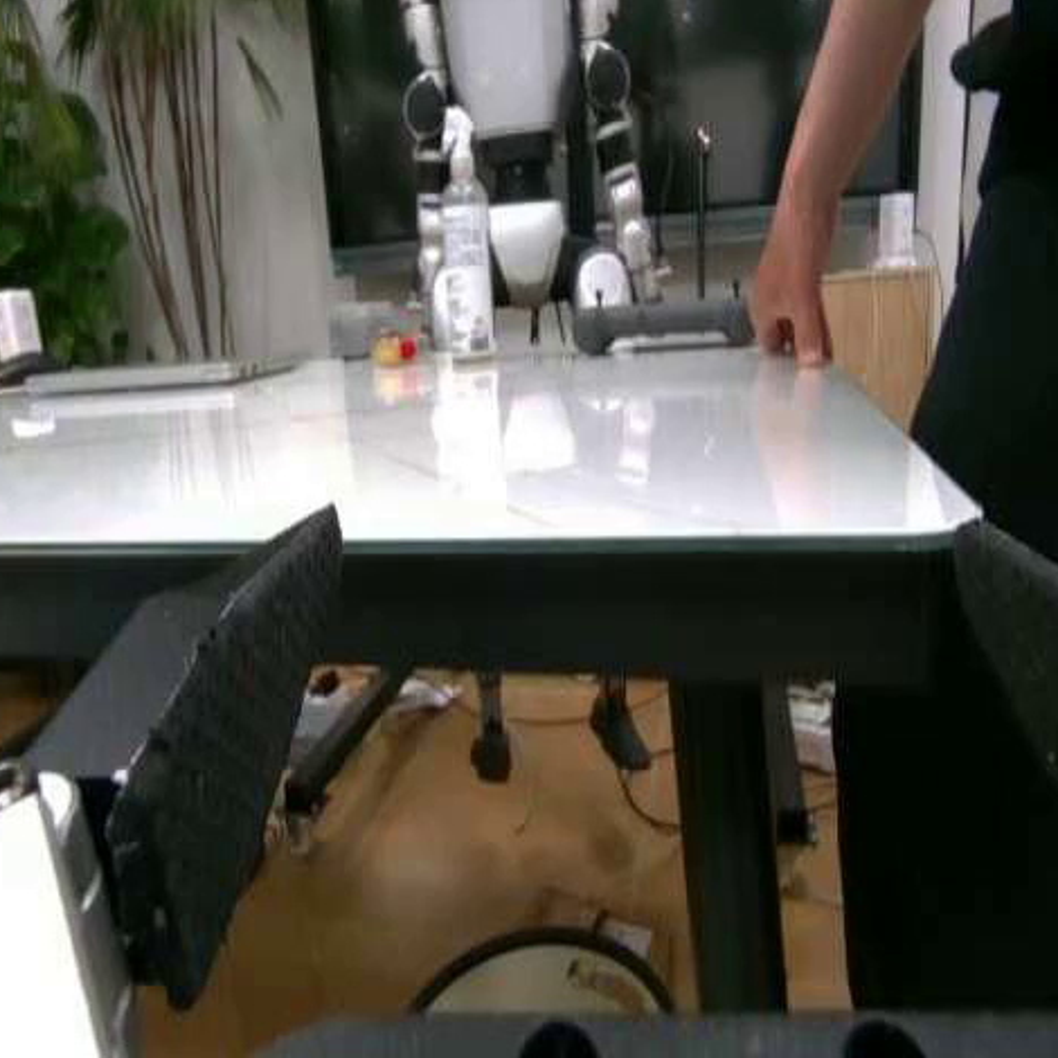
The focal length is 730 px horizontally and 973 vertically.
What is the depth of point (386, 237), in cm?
258.2
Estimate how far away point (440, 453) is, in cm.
41.9
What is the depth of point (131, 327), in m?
3.012
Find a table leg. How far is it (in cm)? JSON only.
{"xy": [730, 867], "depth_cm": 33.0}
